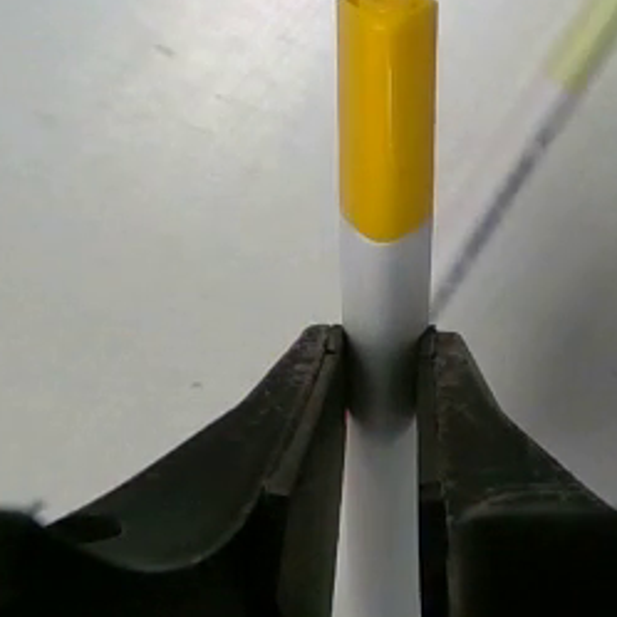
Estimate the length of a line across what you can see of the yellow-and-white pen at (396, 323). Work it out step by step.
True size: about 1.2 cm
Edge pixels: (343, 323), (427, 323)
Apparent size = 427 - 343 = 84 px
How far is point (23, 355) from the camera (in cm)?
29.6
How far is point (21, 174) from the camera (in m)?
0.286
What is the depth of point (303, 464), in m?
0.094
